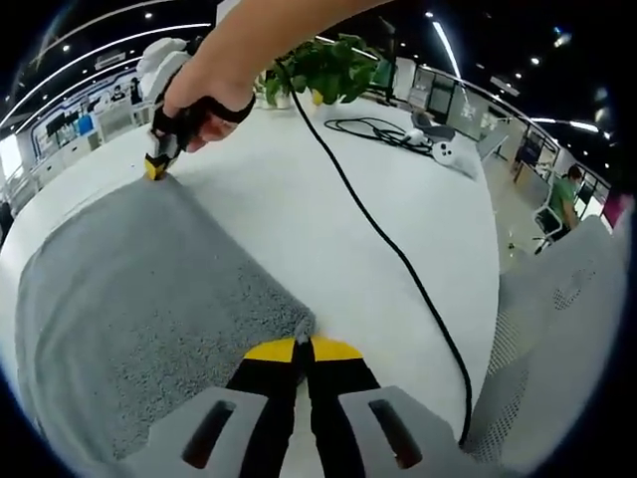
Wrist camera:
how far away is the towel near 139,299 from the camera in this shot about 12.1 centimetres
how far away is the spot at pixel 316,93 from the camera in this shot about 49.1 centimetres
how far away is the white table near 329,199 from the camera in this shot about 24.5 centimetres
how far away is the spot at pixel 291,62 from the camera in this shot about 43.3 centimetres
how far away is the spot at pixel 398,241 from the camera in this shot about 20.6 centimetres
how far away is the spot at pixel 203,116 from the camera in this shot about 19.8 centimetres
